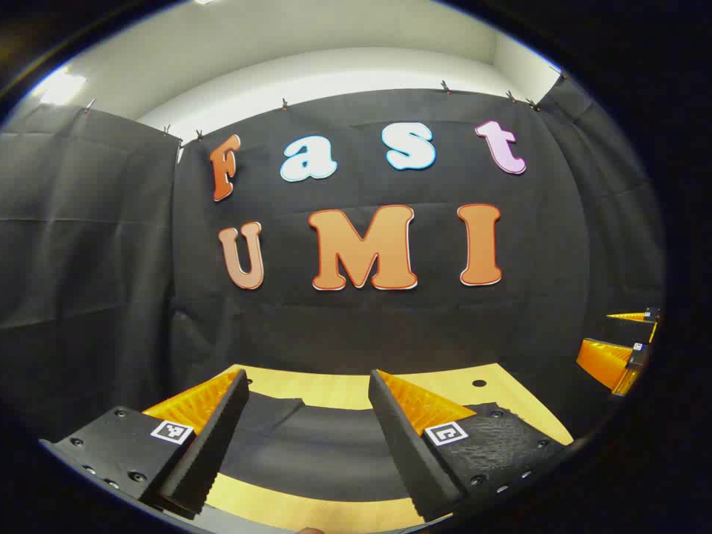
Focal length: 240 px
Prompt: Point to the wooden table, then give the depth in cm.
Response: (348, 391), 76.4 centimeters

